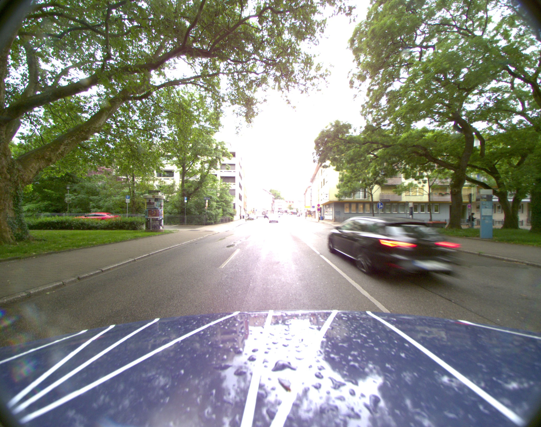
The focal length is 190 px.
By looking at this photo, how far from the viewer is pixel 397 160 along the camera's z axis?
18.1 meters

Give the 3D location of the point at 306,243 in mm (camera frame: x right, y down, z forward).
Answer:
(1937, 1526, 10378)

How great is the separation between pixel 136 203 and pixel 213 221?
12.5 m

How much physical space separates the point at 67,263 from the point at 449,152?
25.0m

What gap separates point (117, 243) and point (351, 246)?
10.9 meters

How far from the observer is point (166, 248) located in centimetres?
926

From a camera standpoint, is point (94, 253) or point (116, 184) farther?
point (116, 184)

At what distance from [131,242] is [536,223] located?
78.3 feet

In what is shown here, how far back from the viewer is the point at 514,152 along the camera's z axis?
1343 cm

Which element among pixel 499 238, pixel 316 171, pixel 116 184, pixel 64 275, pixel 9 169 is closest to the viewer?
pixel 64 275

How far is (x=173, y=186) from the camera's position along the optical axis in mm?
33721

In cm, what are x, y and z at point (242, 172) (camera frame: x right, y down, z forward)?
(-929, -1351, 6025)

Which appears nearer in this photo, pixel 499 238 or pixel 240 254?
pixel 240 254

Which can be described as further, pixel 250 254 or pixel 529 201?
pixel 529 201

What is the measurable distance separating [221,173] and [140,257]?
40.9 meters

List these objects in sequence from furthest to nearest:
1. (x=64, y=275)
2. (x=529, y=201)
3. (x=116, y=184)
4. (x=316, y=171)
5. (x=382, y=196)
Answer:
(x=316, y=171) → (x=382, y=196) → (x=116, y=184) → (x=529, y=201) → (x=64, y=275)

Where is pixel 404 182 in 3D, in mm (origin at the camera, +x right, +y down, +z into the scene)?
(19477, -4807, 27863)

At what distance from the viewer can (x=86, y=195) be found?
80.7 feet

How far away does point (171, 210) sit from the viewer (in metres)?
25.4

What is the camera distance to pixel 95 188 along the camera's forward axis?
25540 millimetres

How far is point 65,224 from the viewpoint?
15842 mm

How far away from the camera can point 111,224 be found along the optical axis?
16176 mm

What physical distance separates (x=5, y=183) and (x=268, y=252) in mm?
9966
